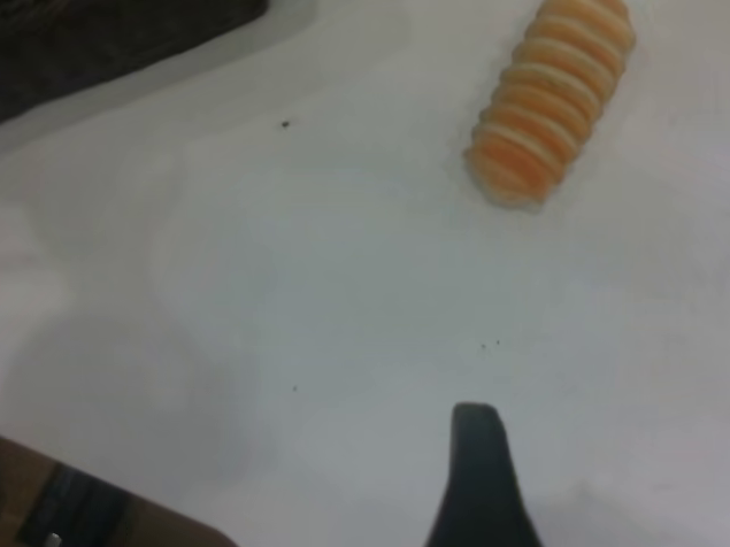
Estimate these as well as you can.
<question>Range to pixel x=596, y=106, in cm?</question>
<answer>~41.4 centimeters.</answer>
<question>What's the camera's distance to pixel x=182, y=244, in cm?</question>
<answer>~43.9 centimeters.</answer>
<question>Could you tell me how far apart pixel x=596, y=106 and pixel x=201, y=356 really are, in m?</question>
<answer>~0.275 meters.</answer>
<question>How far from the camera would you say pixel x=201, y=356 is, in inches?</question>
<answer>~16.4 inches.</answer>
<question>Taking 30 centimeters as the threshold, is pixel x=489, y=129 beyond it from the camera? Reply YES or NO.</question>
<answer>YES.</answer>
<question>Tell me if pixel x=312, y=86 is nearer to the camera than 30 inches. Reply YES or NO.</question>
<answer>YES.</answer>
